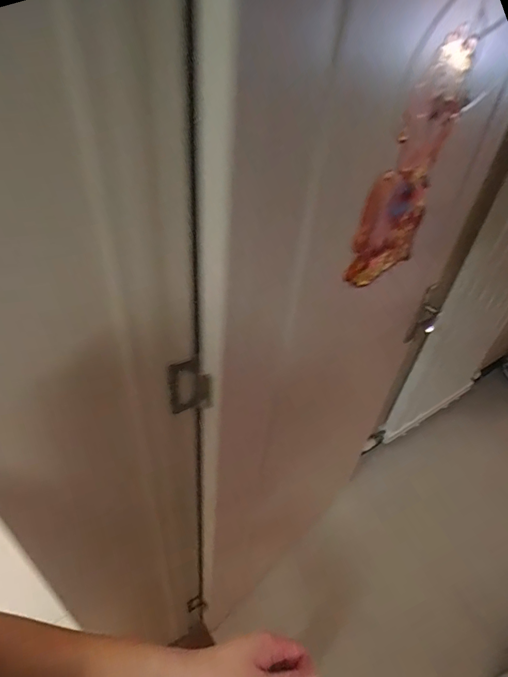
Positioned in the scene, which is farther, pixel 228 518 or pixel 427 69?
pixel 228 518

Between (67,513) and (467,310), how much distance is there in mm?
1309

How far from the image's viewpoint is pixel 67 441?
551 mm

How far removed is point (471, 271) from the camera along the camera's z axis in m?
1.192

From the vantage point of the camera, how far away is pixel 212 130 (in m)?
0.317

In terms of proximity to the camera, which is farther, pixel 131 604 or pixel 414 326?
pixel 414 326

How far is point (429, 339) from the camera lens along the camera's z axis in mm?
1391

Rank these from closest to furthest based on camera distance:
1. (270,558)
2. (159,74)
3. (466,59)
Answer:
(159,74) < (466,59) < (270,558)

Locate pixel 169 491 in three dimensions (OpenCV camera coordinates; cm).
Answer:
(-14.0, 25.2, 64.9)

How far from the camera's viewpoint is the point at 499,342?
100.06 inches

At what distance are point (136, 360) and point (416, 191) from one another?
0.512m

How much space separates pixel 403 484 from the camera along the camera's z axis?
6.998 ft

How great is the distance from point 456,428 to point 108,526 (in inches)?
85.37

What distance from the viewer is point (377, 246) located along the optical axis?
0.635m

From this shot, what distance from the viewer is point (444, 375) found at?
5.105ft

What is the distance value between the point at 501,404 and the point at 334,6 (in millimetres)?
2428

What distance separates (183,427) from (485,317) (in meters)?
1.246

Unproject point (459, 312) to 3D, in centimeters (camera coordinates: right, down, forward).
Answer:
(69.1, -8.6, 132.8)

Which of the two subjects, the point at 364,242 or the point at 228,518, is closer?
the point at 364,242

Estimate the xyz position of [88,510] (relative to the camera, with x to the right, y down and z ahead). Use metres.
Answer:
(-0.257, 0.267, 0.612)

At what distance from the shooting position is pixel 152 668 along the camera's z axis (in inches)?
14.02

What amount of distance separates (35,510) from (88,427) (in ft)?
0.512

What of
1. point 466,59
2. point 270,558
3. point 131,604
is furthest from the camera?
point 270,558
